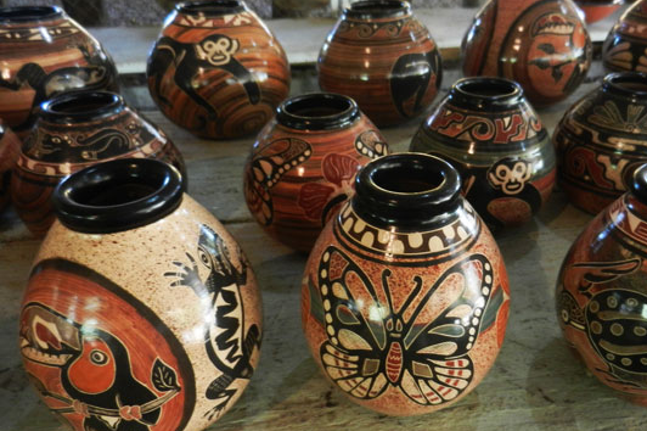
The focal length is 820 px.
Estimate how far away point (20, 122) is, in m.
0.832
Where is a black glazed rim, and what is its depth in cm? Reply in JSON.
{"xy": [107, 182], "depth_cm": 53.7}
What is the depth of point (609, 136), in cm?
74.9
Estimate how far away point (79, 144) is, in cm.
67.4
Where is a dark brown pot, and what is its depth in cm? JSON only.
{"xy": [79, 147], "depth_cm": 67.4}
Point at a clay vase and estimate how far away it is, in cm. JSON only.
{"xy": [139, 309], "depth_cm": 49.7}
